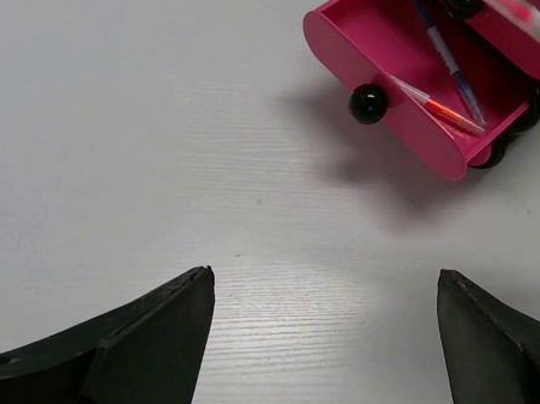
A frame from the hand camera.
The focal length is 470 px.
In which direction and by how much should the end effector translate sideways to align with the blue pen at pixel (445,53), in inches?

3.7 inches right

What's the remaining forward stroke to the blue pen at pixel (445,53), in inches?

about 11.3 inches

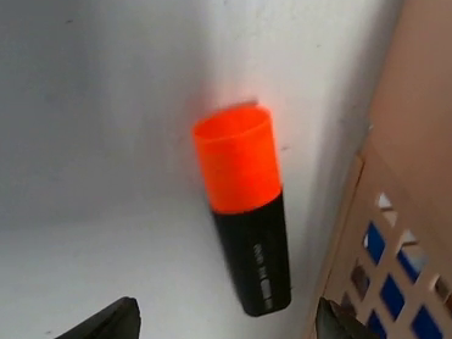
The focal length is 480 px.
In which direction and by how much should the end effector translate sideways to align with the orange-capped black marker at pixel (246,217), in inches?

0.3 inches right

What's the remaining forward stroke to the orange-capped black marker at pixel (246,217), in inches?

about 1.5 inches

